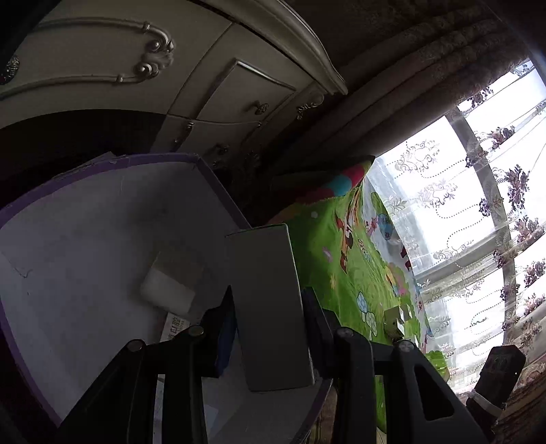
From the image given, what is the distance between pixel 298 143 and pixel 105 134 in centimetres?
45.8

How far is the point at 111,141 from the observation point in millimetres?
201

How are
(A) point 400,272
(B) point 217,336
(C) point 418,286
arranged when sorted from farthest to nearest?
1. (C) point 418,286
2. (A) point 400,272
3. (B) point 217,336

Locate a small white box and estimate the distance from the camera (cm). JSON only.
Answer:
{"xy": [166, 289], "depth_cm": 21.5}

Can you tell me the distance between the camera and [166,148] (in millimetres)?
280

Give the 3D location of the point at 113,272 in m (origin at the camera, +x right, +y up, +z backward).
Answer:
(-0.181, -0.042, -0.194)

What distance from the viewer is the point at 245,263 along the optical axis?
4.21 inches

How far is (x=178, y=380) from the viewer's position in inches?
2.02

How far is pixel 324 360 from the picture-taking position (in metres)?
0.07

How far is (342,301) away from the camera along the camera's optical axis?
0.29 meters

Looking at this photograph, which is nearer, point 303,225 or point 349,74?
point 303,225

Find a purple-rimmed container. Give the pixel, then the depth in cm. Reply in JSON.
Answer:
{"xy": [153, 158], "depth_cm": 17.5}

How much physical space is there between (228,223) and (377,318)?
359 millimetres

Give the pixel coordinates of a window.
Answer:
(460, 205)

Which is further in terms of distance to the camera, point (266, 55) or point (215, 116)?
point (215, 116)

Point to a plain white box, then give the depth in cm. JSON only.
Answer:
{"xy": [262, 259], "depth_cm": 10.6}

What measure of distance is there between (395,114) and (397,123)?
0.094 feet

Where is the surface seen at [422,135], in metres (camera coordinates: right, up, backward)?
(0.543, 0.357, -0.536)

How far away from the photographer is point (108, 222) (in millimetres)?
195

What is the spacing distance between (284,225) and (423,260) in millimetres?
911

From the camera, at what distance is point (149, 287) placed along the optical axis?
201 millimetres
